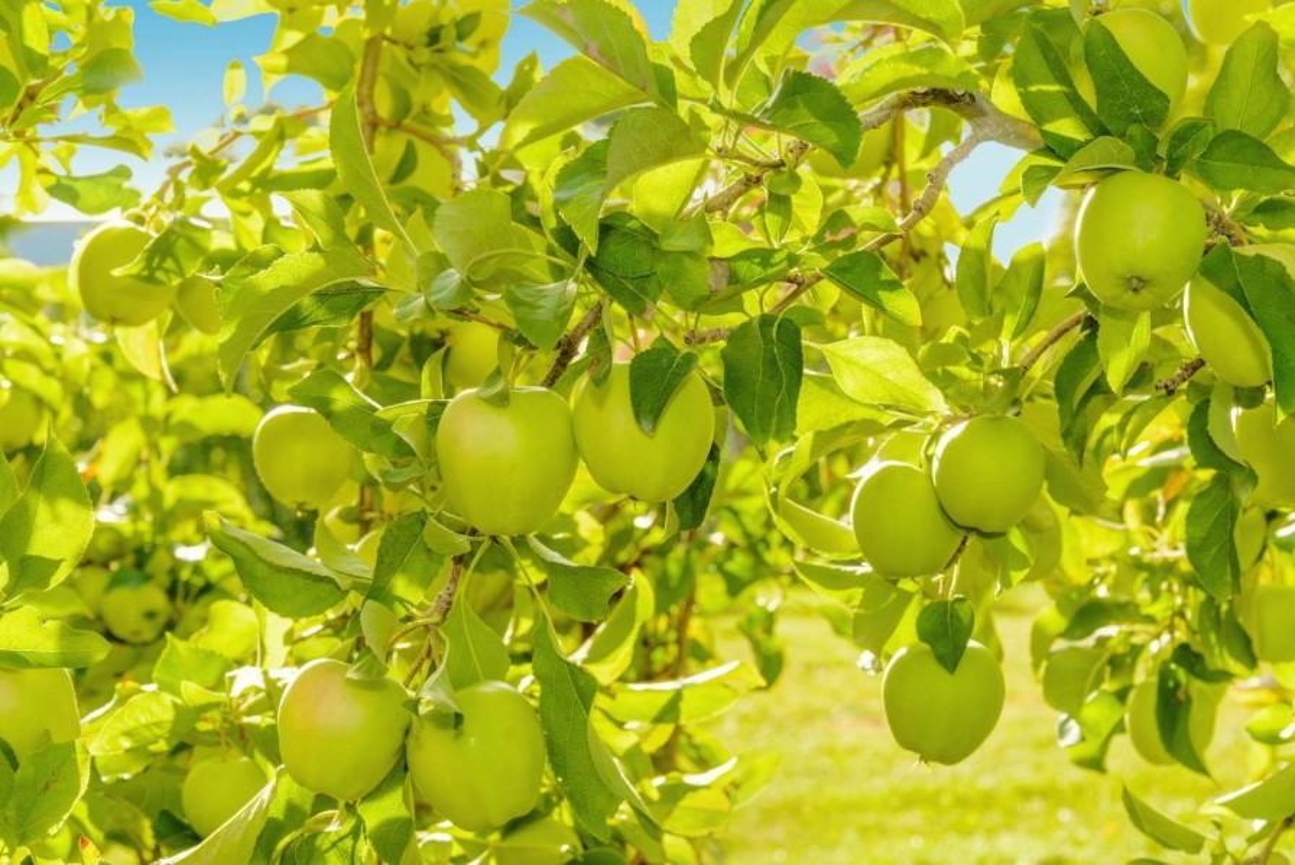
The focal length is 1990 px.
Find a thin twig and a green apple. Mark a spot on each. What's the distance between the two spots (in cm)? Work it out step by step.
Thin twig: at (573, 343), depth ≈ 99.2 cm
Green apple: at (506, 459), depth ≈ 93.7 cm
Gap in the image plane ≈ 6.4 cm
Depth gap = 99.2 − 93.7 = 5.5 cm
Distance = √(gap in the image plane² + depth gap²) = √(6.4² + 5.5²) = 8.4 cm
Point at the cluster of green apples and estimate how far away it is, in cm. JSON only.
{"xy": [927, 546], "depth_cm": 113.2}
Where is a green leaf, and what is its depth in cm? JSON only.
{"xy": [575, 738], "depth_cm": 100.7}
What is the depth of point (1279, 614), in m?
1.464
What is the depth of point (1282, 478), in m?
1.160
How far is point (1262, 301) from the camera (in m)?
0.961
